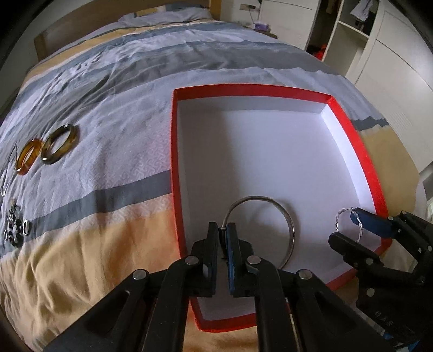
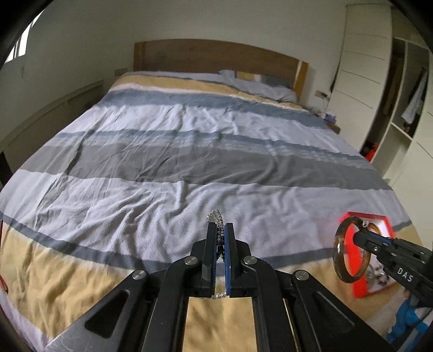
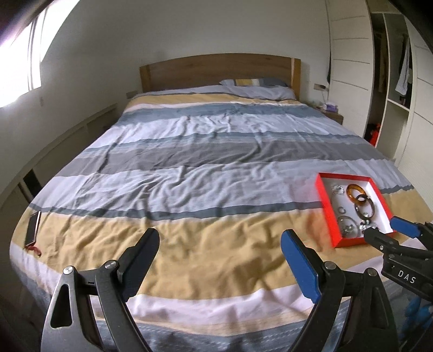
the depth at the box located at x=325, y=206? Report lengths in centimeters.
33.5 cm
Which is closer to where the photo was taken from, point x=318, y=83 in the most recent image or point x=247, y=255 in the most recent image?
Point x=247, y=255 in the most recent image
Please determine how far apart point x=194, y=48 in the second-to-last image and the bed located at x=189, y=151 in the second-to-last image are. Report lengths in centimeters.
147.4 cm
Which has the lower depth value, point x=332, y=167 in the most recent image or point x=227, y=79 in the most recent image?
Point x=332, y=167 in the most recent image
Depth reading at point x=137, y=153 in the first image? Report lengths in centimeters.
15.6 cm
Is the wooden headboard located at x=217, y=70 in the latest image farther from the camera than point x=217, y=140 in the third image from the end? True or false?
True
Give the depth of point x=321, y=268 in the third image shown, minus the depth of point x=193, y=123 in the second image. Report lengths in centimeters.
-54.3 cm
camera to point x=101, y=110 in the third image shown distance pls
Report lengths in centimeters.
143.2 cm
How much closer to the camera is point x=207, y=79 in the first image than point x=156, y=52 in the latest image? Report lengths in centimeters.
113.7 cm
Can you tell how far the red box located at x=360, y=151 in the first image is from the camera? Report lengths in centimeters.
14.0 cm
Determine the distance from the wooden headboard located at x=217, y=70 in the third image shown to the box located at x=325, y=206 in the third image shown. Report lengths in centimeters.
177.1 cm
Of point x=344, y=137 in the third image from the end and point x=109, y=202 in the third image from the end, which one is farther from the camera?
Point x=344, y=137 in the third image from the end
